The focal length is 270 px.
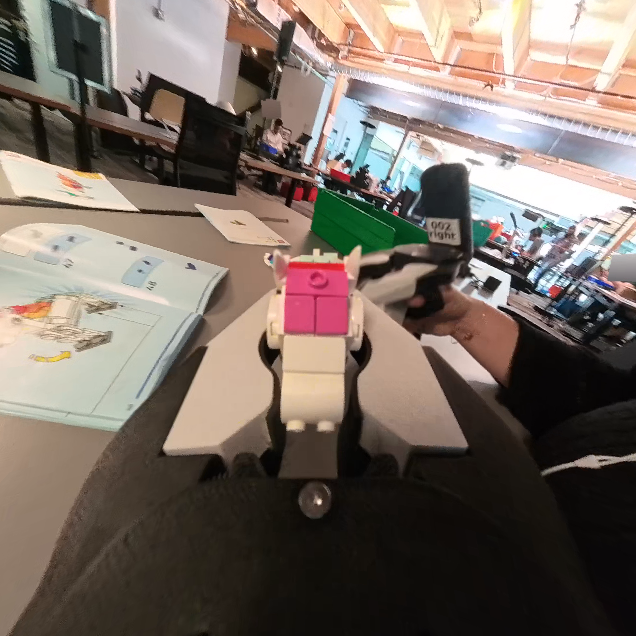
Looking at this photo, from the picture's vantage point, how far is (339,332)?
0.077 m

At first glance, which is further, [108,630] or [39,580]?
[39,580]

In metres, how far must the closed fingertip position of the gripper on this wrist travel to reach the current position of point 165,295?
0.178

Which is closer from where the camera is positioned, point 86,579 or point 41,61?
point 86,579

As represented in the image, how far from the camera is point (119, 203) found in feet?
1.365

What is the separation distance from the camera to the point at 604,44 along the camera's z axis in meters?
3.583

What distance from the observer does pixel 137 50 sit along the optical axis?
4.873 metres

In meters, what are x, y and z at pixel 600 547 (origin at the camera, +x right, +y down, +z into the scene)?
(0.152, 0.124, 0.144)

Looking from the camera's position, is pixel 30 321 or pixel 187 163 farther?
pixel 187 163

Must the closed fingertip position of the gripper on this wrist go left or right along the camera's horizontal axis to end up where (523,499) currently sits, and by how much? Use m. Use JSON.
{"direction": "right", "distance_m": 0.041}

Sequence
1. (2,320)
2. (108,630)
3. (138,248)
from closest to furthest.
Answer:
(108,630), (2,320), (138,248)

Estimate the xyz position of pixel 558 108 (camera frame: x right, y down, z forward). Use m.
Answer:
(3.715, -3.234, 4.125)

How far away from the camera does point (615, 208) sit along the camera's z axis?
14.897 feet

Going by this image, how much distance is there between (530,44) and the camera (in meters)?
4.103

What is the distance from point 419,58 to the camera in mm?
4802

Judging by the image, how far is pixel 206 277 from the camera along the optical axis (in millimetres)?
291

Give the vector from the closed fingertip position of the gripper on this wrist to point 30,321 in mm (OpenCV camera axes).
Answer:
(-189, 18, 23)

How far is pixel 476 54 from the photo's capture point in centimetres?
475.8

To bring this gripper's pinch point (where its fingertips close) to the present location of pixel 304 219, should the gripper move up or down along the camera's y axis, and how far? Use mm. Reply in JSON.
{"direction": "up", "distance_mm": 271}

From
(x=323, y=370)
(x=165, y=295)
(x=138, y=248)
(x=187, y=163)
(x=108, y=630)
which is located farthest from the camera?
(x=187, y=163)

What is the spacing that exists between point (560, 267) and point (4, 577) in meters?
6.285

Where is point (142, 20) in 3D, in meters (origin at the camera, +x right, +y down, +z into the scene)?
(-3.111, -5.275, 4.724)

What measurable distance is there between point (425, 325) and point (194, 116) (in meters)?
2.079

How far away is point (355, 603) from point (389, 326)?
79 mm

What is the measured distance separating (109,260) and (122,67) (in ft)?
23.823

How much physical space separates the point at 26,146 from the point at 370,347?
447.2cm

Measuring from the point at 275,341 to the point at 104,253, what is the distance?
26.8 cm
